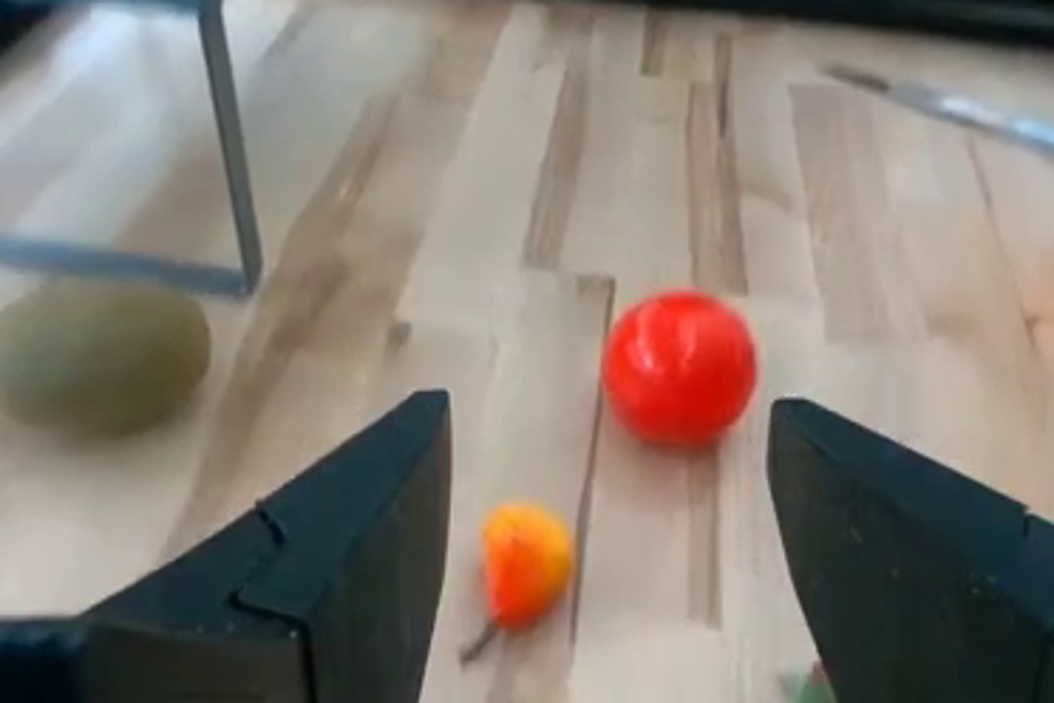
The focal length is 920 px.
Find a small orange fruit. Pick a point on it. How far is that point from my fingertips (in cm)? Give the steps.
Where the fingertips would meet: pixel (614, 432), depth ≈ 11.0 cm
Small orange fruit: pixel (522, 562), depth ≈ 26.5 cm
Forward = object depth − fingertip depth = 26.5 − 11.0 = 15.5 cm
Right of the fingertips ≈ -1.2 cm
Down from the fingertips ≈ 6.5 cm
Distance = √(forward² + right² + down²) = √(15.5² + (-1.2)² + 6.5²) = 16.9 cm
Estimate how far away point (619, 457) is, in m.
0.324
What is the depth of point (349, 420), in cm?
33.0
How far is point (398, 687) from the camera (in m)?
0.081
